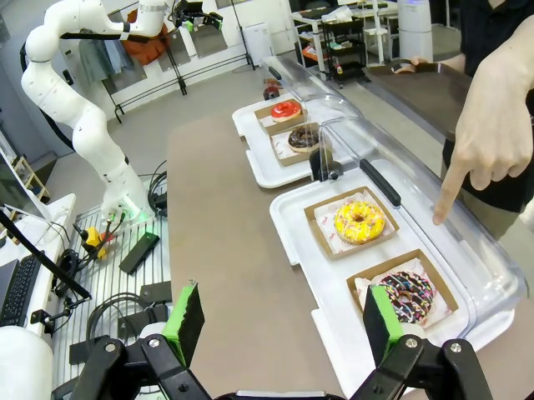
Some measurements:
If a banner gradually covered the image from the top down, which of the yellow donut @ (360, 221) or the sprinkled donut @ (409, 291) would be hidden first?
The yellow donut
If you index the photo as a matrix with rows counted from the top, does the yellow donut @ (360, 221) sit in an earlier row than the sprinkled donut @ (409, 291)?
Yes
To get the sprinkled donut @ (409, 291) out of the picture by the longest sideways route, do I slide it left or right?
Left
